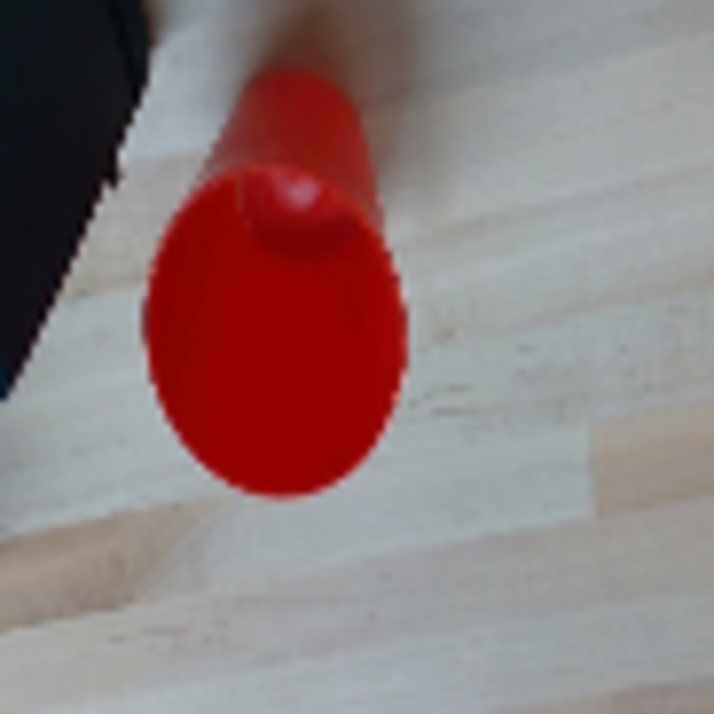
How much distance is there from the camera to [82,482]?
0.375 m

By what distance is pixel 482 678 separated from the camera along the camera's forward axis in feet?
1.341

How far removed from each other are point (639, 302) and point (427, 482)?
97mm

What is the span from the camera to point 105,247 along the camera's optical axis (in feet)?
1.123

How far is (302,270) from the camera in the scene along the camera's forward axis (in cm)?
32.8

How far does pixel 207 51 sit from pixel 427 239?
0.092m

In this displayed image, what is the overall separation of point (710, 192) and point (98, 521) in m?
0.247

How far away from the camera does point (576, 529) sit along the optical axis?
38.5 cm

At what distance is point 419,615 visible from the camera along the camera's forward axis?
0.399 metres

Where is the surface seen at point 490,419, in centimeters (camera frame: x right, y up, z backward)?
(5.2, -1.8, -37.7)

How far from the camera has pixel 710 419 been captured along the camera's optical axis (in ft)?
1.203

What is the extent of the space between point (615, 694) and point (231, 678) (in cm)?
16.1

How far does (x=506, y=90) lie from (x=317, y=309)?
8.8cm

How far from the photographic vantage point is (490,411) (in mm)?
376

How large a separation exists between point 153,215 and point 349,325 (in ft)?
0.274

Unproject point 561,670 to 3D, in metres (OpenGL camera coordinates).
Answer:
(0.085, -0.098, -0.407)

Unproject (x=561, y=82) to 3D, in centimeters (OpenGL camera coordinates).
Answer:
(7.0, 7.1, -33.1)

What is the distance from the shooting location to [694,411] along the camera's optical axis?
0.366 m
